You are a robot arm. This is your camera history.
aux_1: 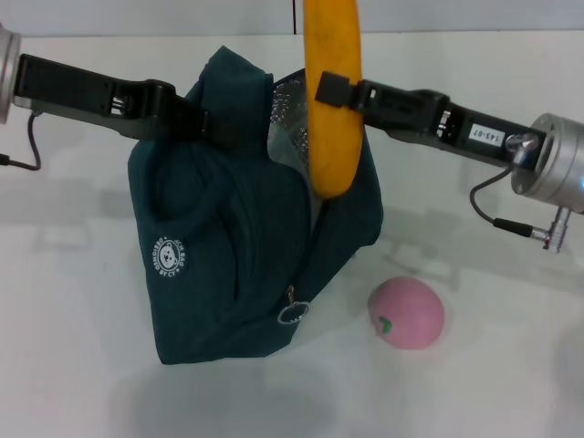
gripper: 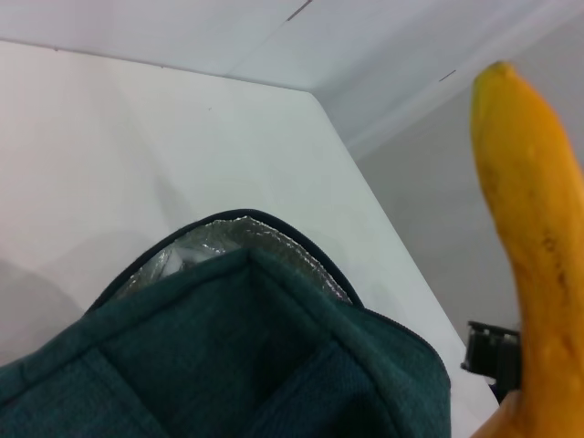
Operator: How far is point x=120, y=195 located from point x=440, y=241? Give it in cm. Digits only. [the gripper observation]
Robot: 108.0
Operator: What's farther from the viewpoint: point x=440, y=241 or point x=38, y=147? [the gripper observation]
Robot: point x=440, y=241
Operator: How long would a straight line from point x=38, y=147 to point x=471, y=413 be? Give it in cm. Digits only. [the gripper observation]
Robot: 62.2
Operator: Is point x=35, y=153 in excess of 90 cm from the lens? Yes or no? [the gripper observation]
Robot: No.
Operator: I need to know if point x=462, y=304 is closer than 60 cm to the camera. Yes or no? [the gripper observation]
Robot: No.
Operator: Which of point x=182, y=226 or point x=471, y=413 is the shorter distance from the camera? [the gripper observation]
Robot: point x=182, y=226
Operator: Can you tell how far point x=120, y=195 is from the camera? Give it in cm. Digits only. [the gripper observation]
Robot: 41.5
